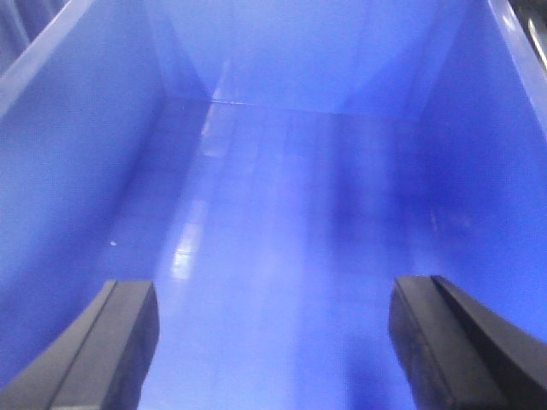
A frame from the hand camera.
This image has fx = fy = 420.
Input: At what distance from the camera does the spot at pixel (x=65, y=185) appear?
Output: 31.6 cm
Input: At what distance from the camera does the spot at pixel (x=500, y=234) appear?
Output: 29.6 cm
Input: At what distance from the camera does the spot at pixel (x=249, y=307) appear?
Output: 34.9 cm
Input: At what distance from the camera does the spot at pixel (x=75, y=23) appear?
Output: 31.9 cm
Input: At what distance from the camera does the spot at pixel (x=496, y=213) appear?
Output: 30.5 cm
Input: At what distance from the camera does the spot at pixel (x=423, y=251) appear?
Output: 39.0 cm
